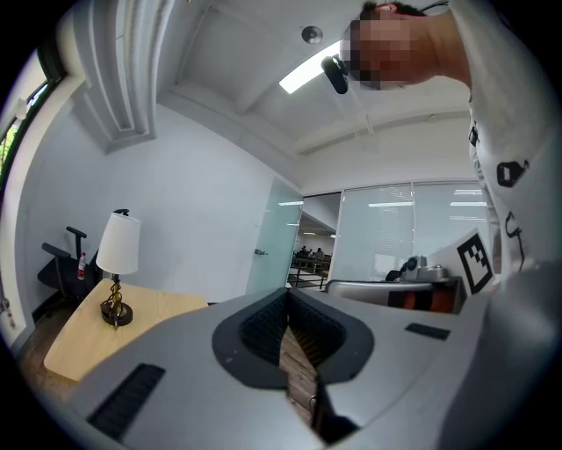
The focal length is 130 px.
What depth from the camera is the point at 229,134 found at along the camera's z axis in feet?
6.165

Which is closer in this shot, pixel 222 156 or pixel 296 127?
pixel 222 156

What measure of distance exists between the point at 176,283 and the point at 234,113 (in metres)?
2.860

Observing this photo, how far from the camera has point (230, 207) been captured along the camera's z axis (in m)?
1.880

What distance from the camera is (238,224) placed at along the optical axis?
6.453ft

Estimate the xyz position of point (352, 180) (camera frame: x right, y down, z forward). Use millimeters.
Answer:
(1245, -776, 2155)

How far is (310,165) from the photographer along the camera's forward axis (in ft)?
9.650

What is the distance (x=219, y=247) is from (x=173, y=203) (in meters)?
0.845

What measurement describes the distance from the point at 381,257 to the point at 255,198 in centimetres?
211.0

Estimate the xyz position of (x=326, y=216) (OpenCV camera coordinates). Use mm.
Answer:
(1251, -208, 3731)

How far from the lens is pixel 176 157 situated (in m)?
1.344

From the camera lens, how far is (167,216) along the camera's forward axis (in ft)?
4.314

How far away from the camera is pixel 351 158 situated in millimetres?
2242

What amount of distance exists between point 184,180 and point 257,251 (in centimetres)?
150.7

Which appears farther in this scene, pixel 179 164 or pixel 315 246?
pixel 315 246

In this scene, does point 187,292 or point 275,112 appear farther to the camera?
point 275,112

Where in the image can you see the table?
(75,344)

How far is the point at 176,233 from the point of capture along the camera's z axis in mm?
1389
